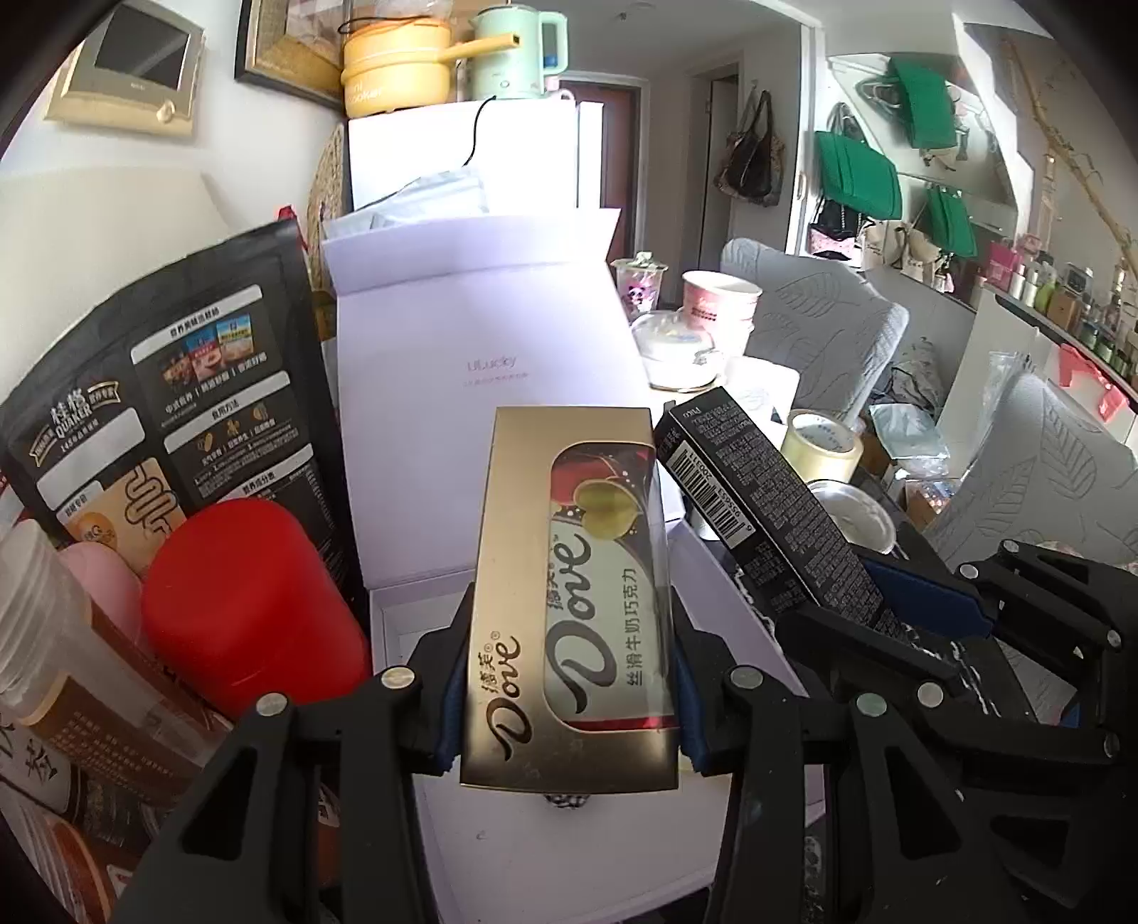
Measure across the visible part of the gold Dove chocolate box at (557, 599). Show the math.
Actual span ≈ 4.3 cm
Endpoints: (473, 599), (667, 601)
Apparent span = √((667 - 473)² + (601 - 599)²) = 194 px
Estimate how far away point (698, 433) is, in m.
0.116
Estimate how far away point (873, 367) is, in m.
0.460
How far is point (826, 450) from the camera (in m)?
0.420
